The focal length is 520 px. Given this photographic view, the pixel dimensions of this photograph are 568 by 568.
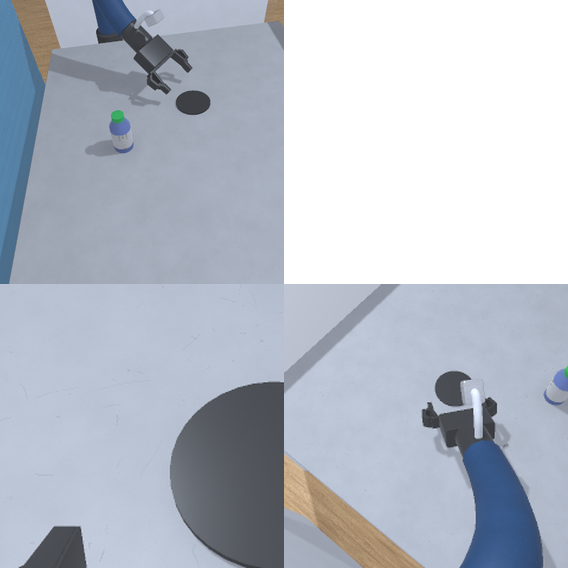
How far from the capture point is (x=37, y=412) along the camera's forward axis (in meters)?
0.266

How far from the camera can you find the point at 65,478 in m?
0.240

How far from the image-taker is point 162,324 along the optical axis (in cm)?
28.9

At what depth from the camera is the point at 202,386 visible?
259mm
